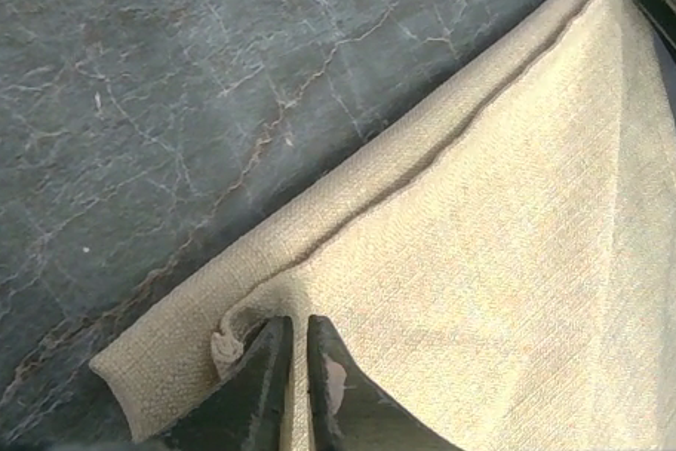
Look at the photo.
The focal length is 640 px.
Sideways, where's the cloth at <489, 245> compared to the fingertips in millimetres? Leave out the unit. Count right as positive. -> 60
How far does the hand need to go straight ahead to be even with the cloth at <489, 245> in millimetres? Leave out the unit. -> 47
